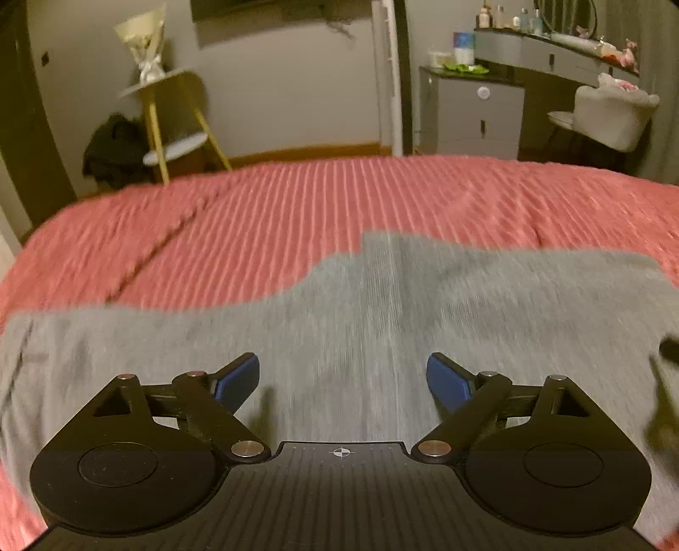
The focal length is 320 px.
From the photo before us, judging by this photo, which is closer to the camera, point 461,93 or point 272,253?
point 272,253

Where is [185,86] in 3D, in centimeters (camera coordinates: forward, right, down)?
(142.2, -88.3, -112.8)

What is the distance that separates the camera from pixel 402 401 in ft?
0.554

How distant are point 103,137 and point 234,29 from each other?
0.942 m

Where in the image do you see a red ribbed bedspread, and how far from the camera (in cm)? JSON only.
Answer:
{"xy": [297, 212], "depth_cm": 35.9}

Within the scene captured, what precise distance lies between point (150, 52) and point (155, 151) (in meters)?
0.572

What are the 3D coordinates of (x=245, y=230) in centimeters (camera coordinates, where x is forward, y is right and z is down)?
(34.8, -10.8, -6.0)

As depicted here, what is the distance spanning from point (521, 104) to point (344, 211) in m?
1.278

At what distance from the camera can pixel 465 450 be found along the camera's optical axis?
62mm

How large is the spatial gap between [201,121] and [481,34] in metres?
1.558

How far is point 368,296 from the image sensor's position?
0.709ft

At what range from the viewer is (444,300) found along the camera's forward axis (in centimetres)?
20.8

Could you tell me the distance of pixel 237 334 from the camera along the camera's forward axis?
7.94 inches

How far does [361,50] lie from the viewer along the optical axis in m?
1.375

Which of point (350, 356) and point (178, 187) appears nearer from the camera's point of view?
point (350, 356)

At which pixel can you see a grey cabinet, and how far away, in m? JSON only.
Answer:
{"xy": [475, 115], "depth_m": 1.152}

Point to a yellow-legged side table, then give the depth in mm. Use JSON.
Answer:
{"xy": [175, 150], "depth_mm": 1486}

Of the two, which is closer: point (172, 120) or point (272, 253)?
point (272, 253)

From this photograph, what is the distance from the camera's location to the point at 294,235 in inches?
12.79

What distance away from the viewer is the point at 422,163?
42.7 centimetres
